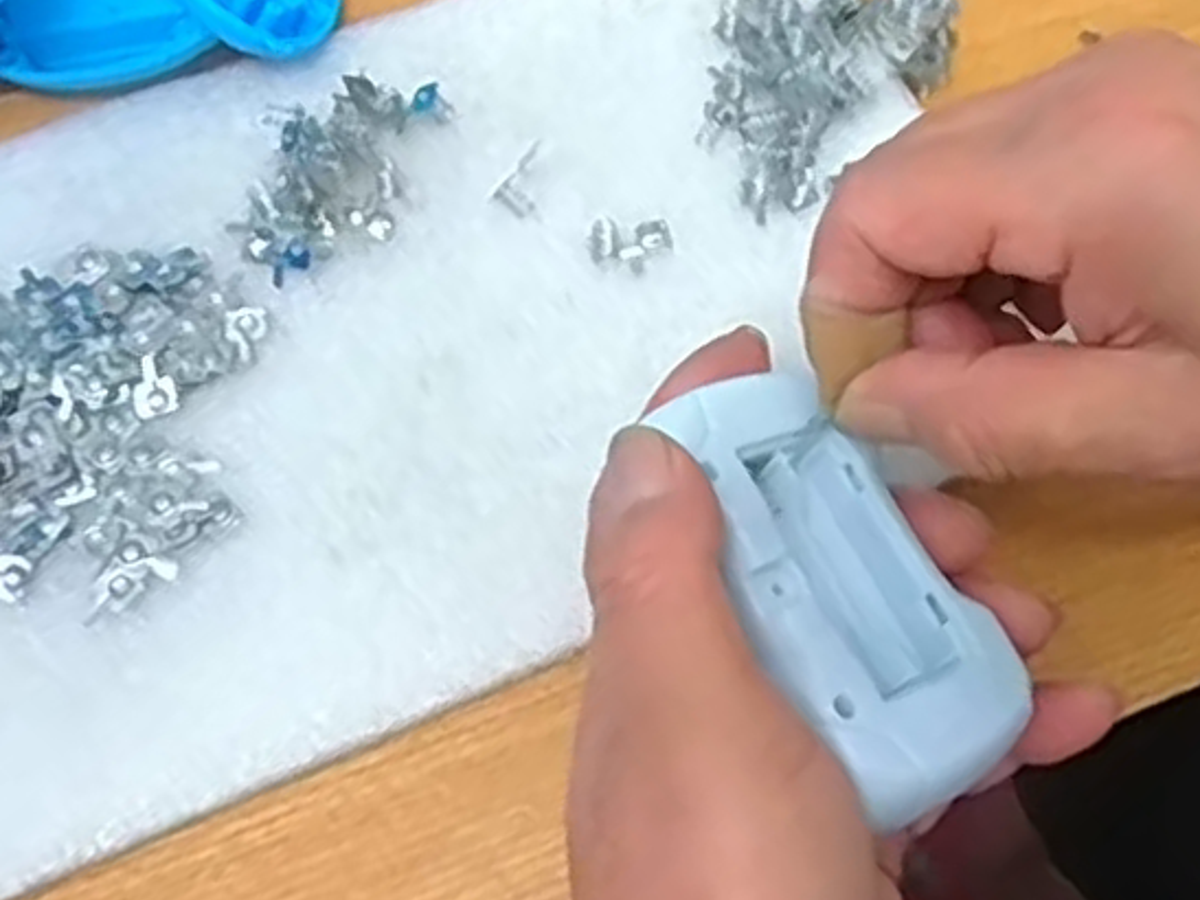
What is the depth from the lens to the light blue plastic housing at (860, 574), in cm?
24.1
